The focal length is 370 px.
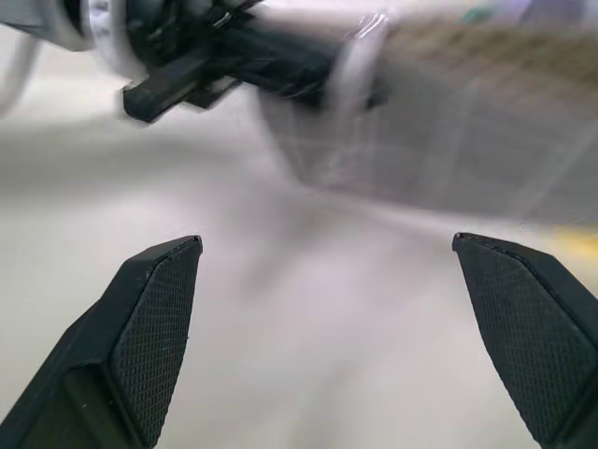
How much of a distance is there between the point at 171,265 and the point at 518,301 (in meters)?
0.072

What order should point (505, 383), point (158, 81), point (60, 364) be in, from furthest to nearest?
1. point (158, 81)
2. point (505, 383)
3. point (60, 364)

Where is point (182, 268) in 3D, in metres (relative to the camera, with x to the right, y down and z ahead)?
(-0.026, 0.010, 0.087)

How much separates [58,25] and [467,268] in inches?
7.80

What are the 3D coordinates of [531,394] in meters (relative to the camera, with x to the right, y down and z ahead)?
(0.045, 0.032, 0.069)

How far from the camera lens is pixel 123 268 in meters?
0.074

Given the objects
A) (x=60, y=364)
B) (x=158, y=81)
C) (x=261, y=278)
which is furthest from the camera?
(x=261, y=278)

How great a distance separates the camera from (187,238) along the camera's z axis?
0.098 m

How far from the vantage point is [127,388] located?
0.198 ft

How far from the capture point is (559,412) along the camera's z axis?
0.063 meters

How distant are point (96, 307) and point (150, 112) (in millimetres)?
98

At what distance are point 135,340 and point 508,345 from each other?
0.074 meters

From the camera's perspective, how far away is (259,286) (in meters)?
0.210

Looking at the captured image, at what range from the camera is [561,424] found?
62mm

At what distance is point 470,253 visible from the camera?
0.308 feet

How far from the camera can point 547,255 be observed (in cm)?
7.5

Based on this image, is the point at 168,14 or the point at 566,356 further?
the point at 168,14

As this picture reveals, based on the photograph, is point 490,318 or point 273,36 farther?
point 273,36

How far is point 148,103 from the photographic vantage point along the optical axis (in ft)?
0.454

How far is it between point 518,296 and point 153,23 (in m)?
0.161

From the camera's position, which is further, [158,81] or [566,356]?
[158,81]

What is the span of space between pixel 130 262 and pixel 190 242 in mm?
23

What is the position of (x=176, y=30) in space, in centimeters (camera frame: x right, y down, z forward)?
(-5.0, -8.2, 15.4)
